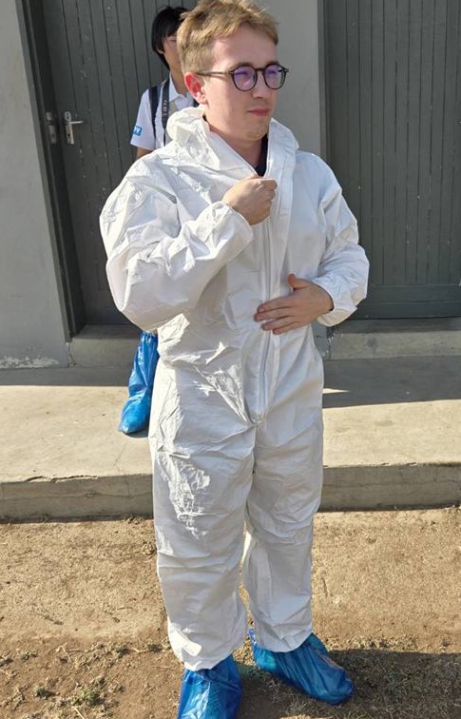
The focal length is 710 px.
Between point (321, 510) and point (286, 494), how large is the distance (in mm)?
1295

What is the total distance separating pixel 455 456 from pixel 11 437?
2213mm

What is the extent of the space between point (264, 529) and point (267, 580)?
0.61 ft

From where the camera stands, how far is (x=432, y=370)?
13.7 ft

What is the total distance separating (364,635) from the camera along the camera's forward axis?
2.51 m

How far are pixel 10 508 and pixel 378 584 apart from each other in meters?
1.71

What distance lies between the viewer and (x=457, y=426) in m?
3.52

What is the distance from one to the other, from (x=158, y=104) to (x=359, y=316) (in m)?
1.96

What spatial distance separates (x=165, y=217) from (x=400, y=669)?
1652 millimetres

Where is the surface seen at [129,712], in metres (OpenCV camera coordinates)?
(-0.31, 1.10, 2.23)

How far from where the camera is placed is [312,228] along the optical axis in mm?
1876

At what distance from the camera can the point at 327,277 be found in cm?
191

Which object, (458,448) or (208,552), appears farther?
(458,448)

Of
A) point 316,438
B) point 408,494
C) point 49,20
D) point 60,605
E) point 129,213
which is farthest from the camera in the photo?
point 49,20

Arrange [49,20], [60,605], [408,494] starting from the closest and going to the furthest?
1. [60,605]
2. [408,494]
3. [49,20]

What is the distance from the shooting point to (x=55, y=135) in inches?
168

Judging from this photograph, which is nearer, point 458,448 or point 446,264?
point 458,448

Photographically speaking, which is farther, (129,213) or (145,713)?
(145,713)

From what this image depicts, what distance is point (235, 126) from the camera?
1.74 metres

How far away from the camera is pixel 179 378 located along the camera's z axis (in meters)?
1.89

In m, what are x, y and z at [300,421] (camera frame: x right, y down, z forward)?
(0.20, 0.17, 2.00)

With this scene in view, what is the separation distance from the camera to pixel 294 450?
6.58 feet

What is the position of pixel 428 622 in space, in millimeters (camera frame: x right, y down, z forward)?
(704, 935, 2555)
